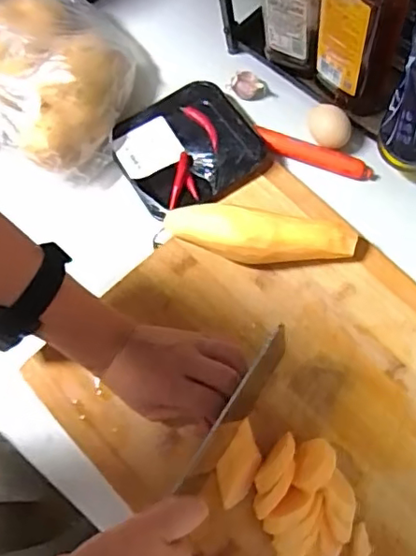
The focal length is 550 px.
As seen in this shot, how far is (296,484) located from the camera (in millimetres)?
447

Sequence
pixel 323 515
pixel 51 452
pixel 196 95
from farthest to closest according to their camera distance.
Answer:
1. pixel 196 95
2. pixel 51 452
3. pixel 323 515

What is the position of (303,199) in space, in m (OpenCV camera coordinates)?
(0.101, -0.082, 0.558)

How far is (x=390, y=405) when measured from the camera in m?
0.476

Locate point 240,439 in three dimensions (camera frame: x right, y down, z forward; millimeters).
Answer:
(31, 127, 464)

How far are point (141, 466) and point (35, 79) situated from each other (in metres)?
0.368

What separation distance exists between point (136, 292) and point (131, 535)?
9.54 inches

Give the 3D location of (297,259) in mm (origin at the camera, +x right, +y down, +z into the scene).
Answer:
(86, -19, 509)

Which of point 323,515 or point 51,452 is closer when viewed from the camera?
point 323,515

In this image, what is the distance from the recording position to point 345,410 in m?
0.481

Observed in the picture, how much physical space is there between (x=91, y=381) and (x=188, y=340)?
0.347 feet

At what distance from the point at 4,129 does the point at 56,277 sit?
184mm

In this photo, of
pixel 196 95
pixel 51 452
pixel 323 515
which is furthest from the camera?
pixel 196 95

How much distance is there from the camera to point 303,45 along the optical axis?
1.802 ft

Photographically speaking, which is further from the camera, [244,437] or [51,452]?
[51,452]

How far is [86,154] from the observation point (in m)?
0.575

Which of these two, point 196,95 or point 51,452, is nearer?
point 51,452

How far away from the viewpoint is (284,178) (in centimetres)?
56.6

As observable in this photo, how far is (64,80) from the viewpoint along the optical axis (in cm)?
55.8

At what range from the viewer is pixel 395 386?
0.481m

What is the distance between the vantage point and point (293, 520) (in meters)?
0.436

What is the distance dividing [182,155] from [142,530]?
1.156ft

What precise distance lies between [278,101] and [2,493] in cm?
45.9
